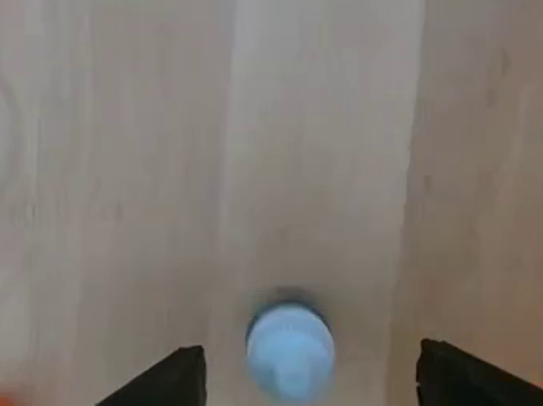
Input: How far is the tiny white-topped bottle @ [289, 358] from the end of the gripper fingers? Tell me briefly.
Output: Distance from the claw tips to the tiny white-topped bottle @ [289, 358] is estimated at 1.3 cm.
